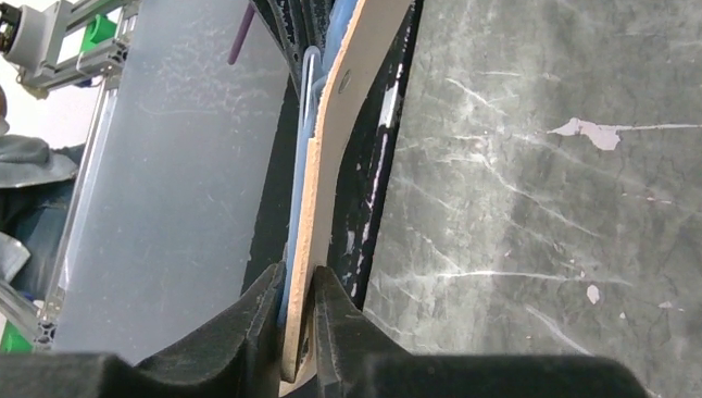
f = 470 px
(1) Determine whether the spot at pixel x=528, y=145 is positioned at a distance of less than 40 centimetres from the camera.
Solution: Yes.
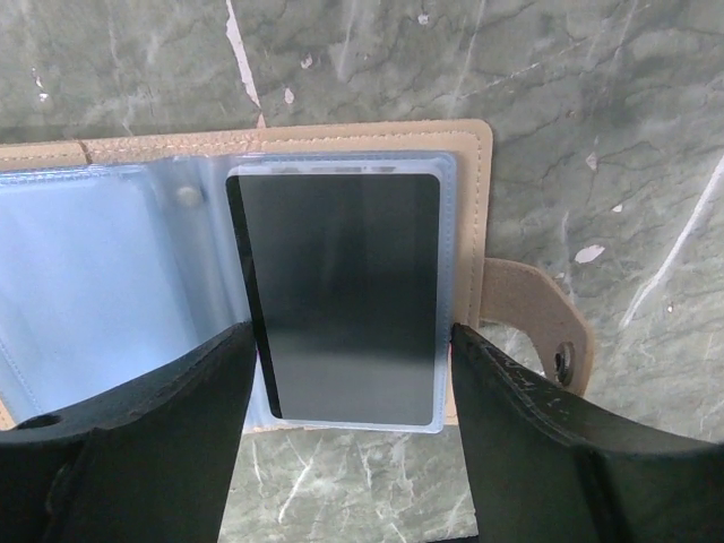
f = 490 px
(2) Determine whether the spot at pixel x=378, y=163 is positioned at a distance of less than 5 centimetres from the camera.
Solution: No.
